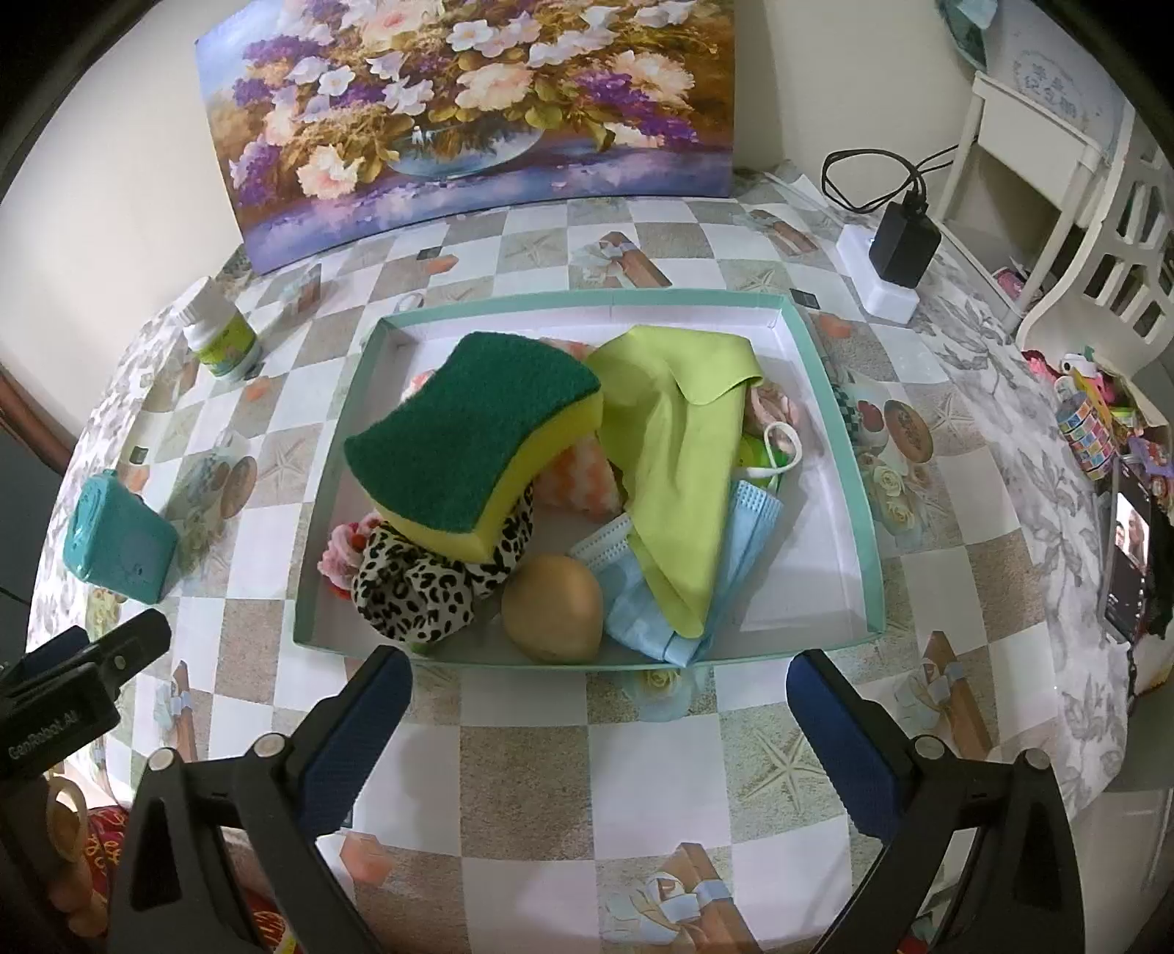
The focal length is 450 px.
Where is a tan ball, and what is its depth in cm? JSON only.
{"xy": [555, 609], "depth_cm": 18.2}
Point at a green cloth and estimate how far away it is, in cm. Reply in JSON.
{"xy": [682, 470], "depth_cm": 19.9}
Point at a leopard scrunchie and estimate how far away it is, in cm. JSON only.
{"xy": [434, 579], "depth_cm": 15.9}
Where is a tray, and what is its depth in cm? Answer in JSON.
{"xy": [843, 439], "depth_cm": 21.8}
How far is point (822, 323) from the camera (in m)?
0.294
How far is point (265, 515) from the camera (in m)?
0.250
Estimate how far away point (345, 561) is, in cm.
18.7
